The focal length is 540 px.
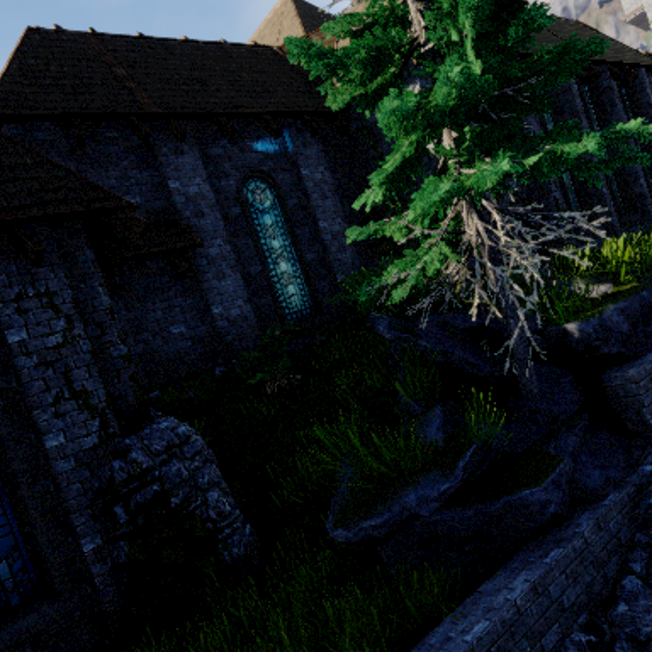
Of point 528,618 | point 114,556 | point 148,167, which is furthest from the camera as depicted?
point 148,167

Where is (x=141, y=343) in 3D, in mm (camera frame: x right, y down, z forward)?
(-3919, 397, 11408)

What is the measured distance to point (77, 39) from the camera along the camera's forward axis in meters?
13.4

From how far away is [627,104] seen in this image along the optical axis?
21447 mm

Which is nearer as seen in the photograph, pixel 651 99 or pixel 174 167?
pixel 174 167

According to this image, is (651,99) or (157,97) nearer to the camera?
(157,97)

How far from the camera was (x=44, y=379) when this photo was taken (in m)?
7.27

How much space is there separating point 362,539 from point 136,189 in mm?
9337

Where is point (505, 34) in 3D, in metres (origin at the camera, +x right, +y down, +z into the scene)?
(2.10, -3.41, 6.71)

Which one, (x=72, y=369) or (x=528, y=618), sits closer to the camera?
(x=528, y=618)

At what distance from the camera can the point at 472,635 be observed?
5086 mm

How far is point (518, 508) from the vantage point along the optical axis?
20.8ft

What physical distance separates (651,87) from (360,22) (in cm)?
1965

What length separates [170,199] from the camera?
1250 cm

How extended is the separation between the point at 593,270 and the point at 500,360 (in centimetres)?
429

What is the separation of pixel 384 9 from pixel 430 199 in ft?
13.1

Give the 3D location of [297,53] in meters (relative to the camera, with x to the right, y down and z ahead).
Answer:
(-0.43, -3.96, 8.23)

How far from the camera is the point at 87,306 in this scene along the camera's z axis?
26.3ft

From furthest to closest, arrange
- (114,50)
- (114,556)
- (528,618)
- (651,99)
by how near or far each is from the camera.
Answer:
(651,99), (114,50), (114,556), (528,618)

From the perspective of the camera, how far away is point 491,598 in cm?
561

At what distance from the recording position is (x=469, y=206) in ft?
26.7

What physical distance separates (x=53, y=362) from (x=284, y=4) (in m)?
27.5

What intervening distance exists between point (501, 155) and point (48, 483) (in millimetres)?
7070
